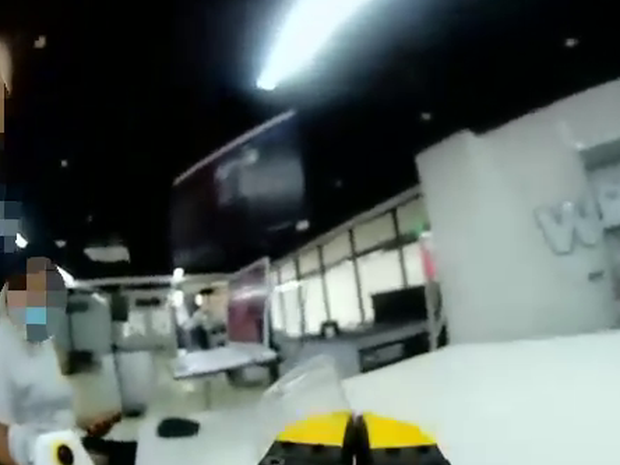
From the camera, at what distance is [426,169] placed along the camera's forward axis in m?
3.05

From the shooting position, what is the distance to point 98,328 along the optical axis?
4.09m

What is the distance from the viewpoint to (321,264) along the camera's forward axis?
214.94 inches

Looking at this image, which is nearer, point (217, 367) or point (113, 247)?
point (217, 367)

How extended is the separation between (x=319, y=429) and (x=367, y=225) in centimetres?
464.7

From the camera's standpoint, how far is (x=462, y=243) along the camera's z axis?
263.7 cm

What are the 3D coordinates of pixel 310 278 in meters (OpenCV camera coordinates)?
(0.012, 0.889, 5.686)

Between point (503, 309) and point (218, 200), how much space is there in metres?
2.55

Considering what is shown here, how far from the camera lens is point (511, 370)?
0.55m

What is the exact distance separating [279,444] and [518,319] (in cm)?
281.4

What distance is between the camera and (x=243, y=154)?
870 millimetres

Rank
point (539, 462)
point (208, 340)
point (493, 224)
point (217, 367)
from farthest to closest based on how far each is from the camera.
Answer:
1. point (208, 340)
2. point (493, 224)
3. point (217, 367)
4. point (539, 462)

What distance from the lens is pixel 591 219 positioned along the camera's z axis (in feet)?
5.40

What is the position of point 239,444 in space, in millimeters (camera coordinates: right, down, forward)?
(-140, 366, 416)

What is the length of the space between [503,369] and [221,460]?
70.1 centimetres

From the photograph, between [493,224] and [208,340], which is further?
[208,340]

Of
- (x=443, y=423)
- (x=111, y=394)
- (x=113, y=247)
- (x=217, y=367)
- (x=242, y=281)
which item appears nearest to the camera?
(x=443, y=423)

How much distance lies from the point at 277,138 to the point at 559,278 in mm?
2496

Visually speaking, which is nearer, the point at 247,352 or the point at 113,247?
the point at 247,352

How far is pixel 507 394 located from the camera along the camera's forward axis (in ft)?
1.37

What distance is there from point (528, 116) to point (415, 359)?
2.64 metres

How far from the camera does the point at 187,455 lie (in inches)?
14.21

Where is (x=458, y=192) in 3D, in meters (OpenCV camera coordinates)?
(1.489, -0.454, 2.732)
